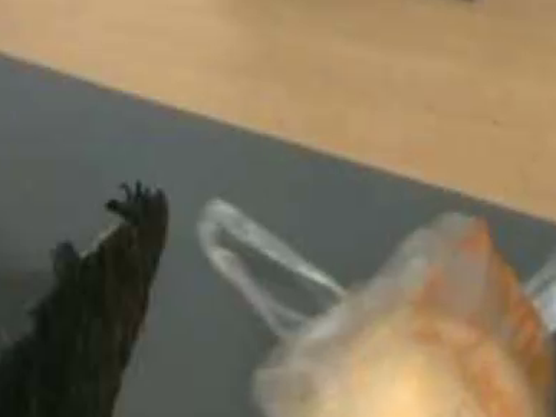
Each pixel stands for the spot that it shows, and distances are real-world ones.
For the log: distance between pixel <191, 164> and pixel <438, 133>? Approx. 0.123 metres.
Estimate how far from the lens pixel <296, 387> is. Approx. 0.204 metres.
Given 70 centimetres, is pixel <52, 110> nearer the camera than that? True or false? True.
